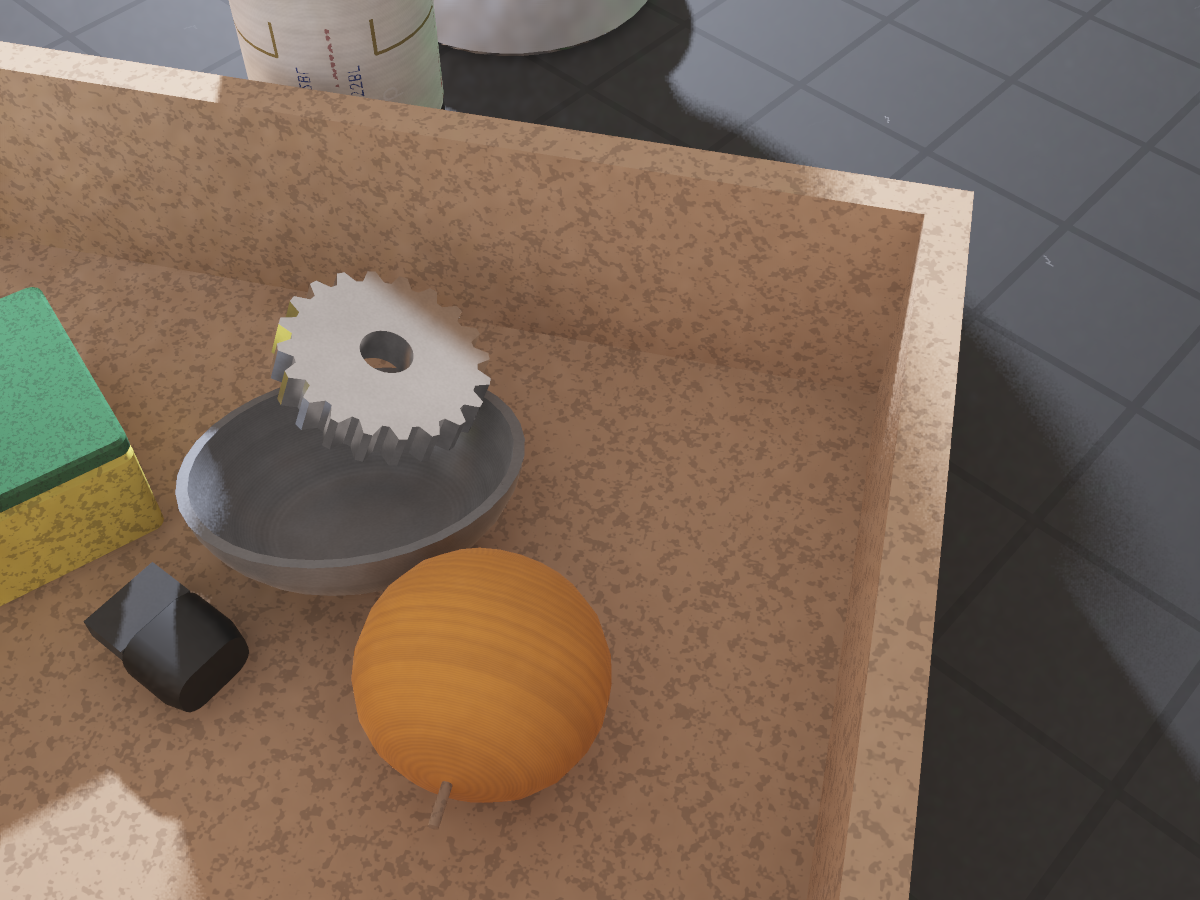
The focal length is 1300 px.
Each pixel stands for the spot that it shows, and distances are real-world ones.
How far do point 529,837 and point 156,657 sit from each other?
0.102 metres

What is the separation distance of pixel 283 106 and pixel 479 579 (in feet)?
0.527

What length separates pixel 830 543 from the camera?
363mm

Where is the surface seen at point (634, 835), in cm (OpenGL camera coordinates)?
(0.8, -9.2, -31.1)

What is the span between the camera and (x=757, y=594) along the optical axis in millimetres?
352

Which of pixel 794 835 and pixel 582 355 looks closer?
pixel 794 835

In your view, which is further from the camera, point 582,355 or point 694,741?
point 582,355

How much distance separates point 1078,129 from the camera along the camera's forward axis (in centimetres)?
47.8

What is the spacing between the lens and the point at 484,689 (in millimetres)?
274

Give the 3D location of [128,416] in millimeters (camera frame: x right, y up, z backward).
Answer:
(-141, 10, -390)

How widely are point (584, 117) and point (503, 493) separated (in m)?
0.206

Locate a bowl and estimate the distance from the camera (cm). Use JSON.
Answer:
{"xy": [341, 498], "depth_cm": 36.4}

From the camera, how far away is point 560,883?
0.304m

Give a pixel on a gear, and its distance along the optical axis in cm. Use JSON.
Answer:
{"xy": [365, 394], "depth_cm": 33.7}

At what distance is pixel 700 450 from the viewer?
15.06 inches

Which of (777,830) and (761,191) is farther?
(761,191)

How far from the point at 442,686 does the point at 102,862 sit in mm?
102

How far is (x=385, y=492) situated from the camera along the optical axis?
366mm

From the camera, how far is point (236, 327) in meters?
0.412
